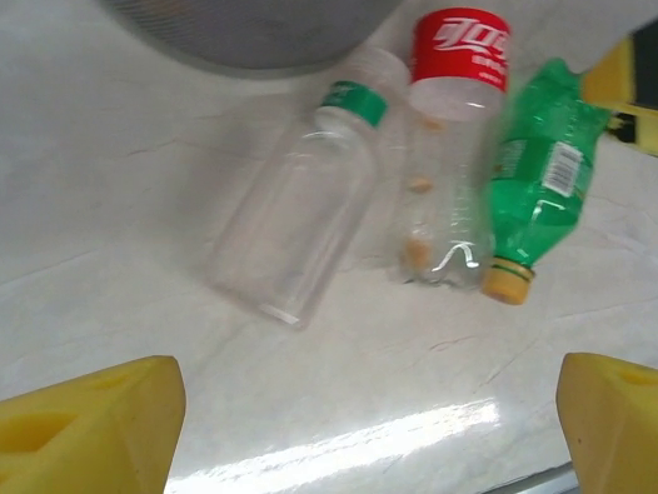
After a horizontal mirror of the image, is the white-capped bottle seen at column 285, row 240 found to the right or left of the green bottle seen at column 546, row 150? Right
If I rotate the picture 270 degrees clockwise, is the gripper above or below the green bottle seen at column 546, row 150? Below
